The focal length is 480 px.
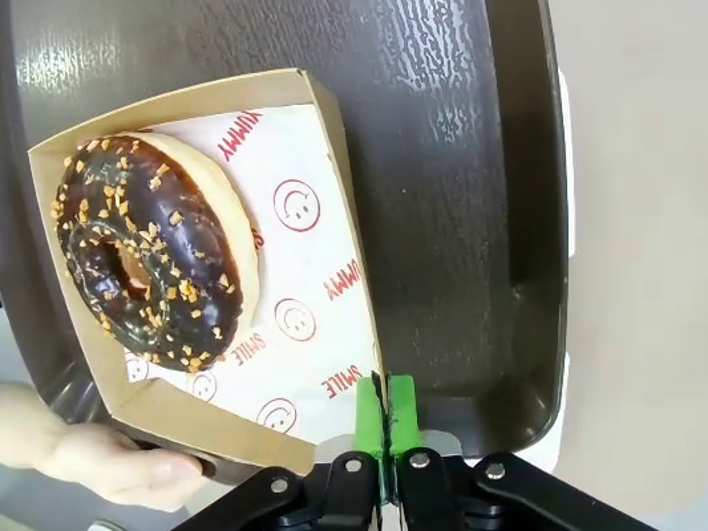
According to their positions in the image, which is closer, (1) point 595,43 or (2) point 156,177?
(2) point 156,177

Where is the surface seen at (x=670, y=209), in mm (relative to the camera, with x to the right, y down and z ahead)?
(290, -51, 373)

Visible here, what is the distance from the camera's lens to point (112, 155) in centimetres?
14.0

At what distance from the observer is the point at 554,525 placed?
8.0cm

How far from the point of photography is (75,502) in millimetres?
2345

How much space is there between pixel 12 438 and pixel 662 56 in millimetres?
616

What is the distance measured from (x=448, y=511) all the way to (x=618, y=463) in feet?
1.756

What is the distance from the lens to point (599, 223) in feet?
1.284

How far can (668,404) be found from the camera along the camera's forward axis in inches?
17.45

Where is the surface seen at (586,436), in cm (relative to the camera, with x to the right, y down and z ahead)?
(26.1, 19.1, 47.4)

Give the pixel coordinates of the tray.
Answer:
[465,140]

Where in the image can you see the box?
[307, 207]

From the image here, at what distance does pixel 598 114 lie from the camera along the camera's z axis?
35.8cm

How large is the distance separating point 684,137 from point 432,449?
15.66 inches

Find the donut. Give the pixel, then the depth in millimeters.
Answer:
(157, 252), 138 millimeters

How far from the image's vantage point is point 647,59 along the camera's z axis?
33.1 centimetres

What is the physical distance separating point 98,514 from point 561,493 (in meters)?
3.096

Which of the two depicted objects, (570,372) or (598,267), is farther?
(570,372)

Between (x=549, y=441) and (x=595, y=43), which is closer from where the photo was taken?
(x=595, y=43)

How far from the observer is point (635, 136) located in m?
0.357
